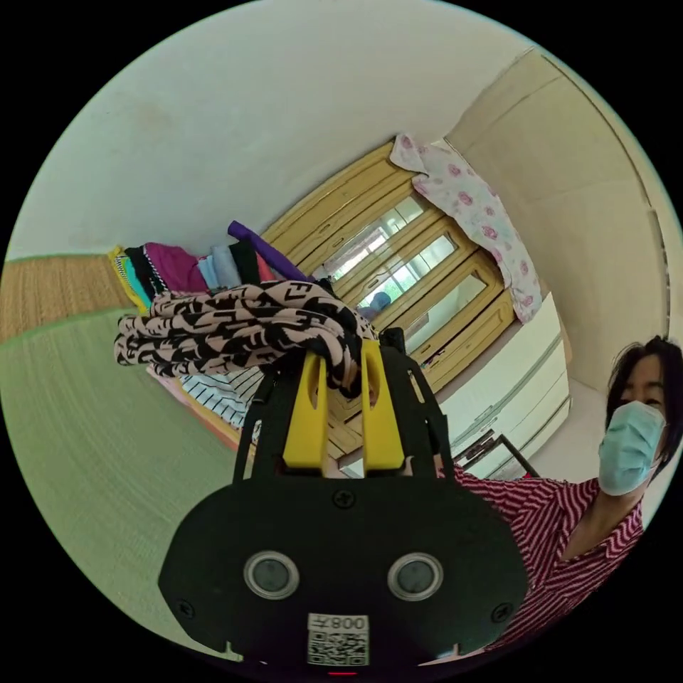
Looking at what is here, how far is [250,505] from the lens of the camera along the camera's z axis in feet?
0.14

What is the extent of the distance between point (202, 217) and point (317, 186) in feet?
2.75

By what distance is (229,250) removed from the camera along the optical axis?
743mm

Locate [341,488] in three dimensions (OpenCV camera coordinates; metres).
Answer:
(-0.001, 0.041, 0.049)

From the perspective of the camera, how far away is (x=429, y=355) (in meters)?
1.39

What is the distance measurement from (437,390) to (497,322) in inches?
28.93

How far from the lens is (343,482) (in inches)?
1.98

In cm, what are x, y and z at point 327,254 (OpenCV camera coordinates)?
(-11.4, -59.1, 120.6)

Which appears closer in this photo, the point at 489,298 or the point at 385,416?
the point at 385,416

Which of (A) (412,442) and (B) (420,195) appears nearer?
(A) (412,442)

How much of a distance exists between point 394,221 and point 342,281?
57.6 cm

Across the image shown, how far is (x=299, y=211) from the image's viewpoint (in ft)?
3.78

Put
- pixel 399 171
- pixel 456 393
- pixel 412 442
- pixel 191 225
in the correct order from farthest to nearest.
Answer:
pixel 456 393
pixel 399 171
pixel 191 225
pixel 412 442

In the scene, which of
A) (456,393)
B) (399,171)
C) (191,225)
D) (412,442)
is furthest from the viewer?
(456,393)

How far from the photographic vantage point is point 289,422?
73mm

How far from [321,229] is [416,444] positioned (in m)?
1.38

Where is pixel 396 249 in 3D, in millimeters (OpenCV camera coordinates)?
(351, -662, 1249)

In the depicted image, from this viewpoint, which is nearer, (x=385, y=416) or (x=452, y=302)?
(x=385, y=416)

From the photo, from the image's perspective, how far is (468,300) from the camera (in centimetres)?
131.4

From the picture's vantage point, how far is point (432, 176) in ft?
3.54

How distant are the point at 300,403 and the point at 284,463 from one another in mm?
26

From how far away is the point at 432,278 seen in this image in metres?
1.29

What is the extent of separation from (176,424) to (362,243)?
135.7cm
